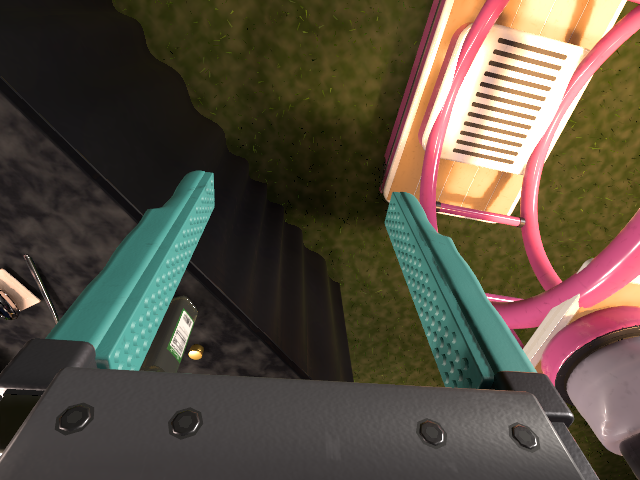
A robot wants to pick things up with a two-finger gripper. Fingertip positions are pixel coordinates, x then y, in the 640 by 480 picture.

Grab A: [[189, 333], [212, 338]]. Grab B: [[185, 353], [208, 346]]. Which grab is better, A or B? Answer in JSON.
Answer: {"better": "B", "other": "misses"}

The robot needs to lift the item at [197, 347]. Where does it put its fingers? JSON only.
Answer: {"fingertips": [[185, 347], [208, 352]]}

